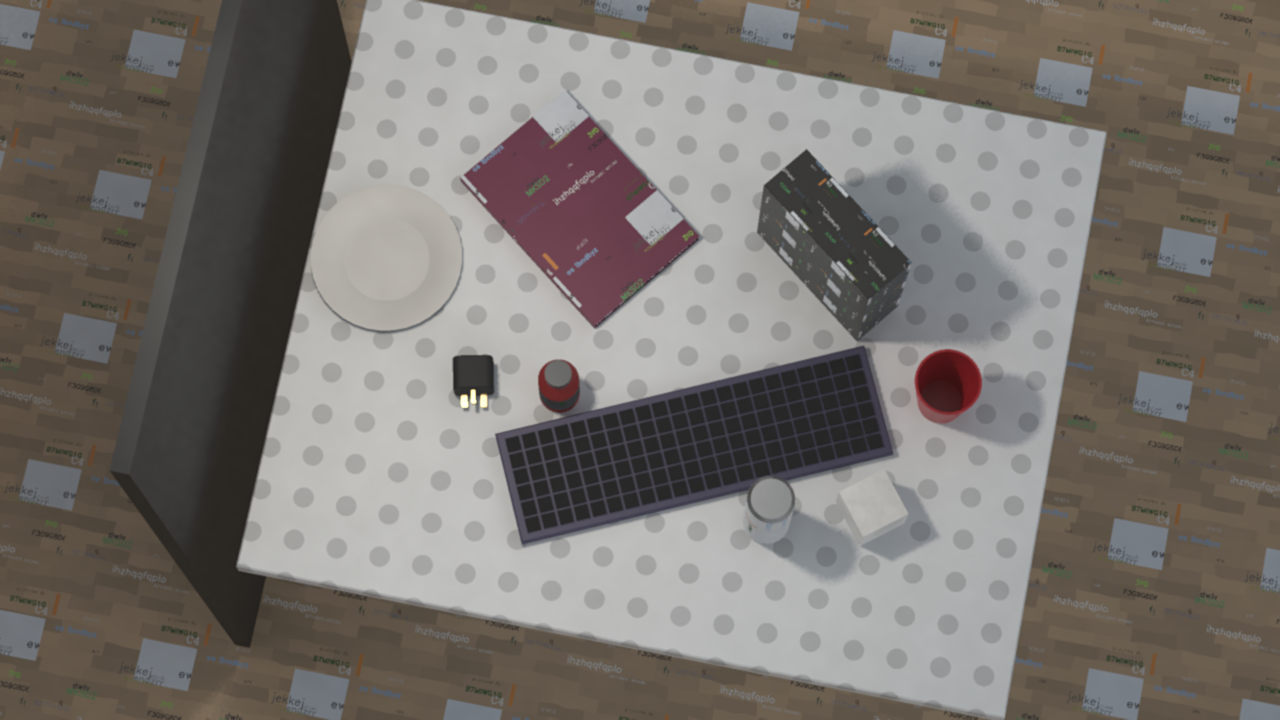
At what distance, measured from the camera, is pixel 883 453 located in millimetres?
3887

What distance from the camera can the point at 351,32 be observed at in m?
4.654

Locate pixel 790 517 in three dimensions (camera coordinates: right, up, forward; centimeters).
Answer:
(16.6, -17.4, 378.5)

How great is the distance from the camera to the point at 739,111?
3995mm

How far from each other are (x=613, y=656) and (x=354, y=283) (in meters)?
0.761

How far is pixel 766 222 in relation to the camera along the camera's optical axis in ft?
12.747

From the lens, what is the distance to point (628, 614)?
3.856 metres

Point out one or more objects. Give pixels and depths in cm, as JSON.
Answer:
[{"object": "book", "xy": [579, 209], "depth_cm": 395.0}, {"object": "cup", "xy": [946, 385], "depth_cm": 391.6}]

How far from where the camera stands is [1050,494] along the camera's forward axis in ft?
14.799

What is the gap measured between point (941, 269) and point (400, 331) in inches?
24.69

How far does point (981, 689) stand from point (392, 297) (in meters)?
0.806

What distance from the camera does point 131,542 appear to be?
14.726 ft

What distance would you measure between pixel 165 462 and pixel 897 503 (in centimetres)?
83.0

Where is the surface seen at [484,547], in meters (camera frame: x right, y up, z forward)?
(-0.176, -0.212, 3.873)

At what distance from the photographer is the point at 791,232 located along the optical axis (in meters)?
3.820
